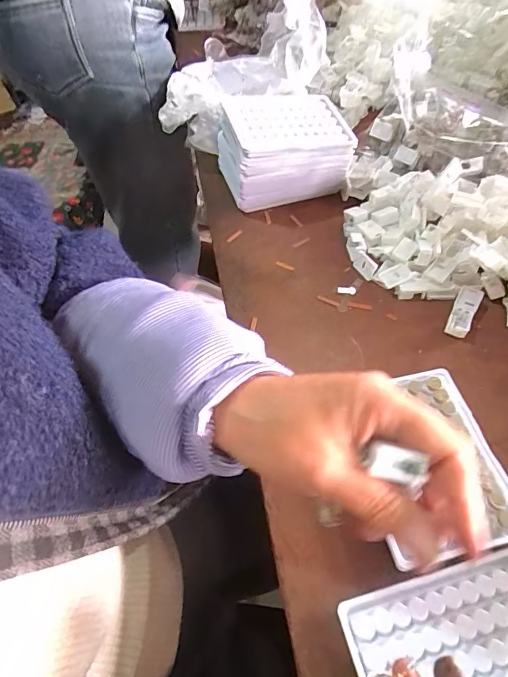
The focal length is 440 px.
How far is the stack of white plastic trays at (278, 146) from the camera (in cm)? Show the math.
Edge pixels: (217, 146), (357, 146)
Actual size: about 16.0 cm
Size in pixels = 357 - 217 = 140 px
Depth = focal length * actual size / size in pixels = 440 * 16.0 / 140 = 50.3 cm
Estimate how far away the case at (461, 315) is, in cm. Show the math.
Edge pixels: (474, 287), (453, 337)
Actual size: about 5.1 cm
Size in pixels = sqrt((474 - 453)^2 + (337 - 287)^2) = 54 px
Depth = focal length * actual size / size in pixels = 440 * 5.1 / 54 = 41.6 cm
